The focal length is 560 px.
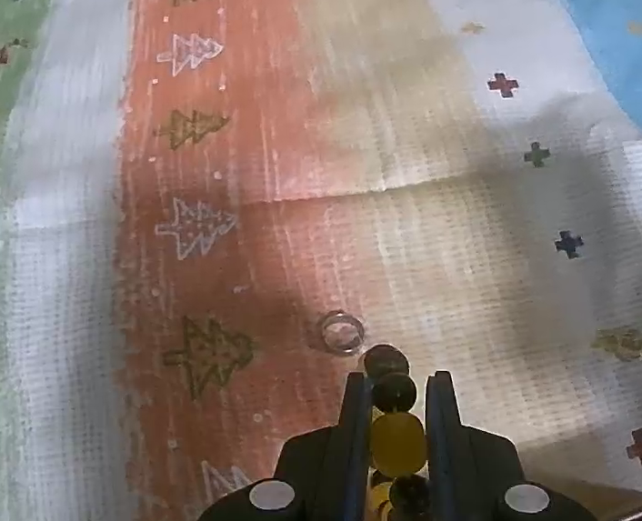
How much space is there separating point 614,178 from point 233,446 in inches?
9.94

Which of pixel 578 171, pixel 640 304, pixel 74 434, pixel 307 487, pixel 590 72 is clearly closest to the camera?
pixel 307 487

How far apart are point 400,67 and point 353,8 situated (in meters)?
0.066

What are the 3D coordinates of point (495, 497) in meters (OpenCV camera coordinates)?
(0.025, 0.036, 0.076)

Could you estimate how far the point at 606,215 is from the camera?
0.927 feet

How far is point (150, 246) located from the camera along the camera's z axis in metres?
0.270

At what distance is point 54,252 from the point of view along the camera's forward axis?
0.266m

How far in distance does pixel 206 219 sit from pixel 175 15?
0.553 feet

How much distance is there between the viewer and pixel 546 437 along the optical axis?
0.757 feet

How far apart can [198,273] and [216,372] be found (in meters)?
0.050

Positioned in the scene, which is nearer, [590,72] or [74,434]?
[74,434]

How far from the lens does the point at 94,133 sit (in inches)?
11.88

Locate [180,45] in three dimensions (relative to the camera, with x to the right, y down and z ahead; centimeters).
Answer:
(-9.4, -13.8, 33.7)

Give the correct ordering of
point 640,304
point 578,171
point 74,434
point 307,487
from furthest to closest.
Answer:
1. point 578,171
2. point 640,304
3. point 74,434
4. point 307,487

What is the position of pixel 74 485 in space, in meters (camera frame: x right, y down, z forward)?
(-0.111, 0.097, 0.214)

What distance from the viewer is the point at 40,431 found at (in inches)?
8.91

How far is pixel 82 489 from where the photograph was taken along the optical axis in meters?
0.214

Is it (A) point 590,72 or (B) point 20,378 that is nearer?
(B) point 20,378

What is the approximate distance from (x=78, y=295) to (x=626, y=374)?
27.2 cm

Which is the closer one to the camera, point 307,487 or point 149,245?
point 307,487

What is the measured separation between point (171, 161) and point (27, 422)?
0.154 meters

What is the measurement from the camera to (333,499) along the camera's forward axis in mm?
80

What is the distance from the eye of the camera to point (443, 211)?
0.285 m
